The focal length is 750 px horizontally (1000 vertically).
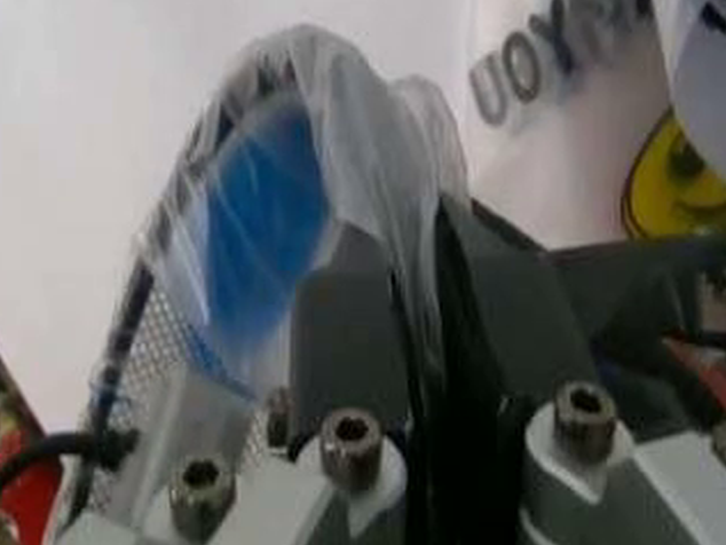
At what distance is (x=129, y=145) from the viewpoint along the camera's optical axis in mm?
645

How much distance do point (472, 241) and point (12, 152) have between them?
710 millimetres

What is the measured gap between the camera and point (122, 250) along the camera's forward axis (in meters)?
0.70

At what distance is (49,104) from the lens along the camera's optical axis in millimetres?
672

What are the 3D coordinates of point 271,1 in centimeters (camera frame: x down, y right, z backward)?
(-14.5, -6.5, -52.2)

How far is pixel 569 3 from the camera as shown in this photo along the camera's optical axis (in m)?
0.39

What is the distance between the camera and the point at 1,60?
68.1 centimetres

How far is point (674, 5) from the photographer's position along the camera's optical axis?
279 mm

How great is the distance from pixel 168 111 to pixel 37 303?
0.31 m

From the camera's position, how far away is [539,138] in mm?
426

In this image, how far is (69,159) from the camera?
0.69 metres

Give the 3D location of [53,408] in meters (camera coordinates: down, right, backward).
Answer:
(0.122, -0.369, -0.876)

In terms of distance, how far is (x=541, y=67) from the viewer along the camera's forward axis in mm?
409

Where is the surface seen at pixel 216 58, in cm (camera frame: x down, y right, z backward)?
(-12.3, -11.2, -56.2)
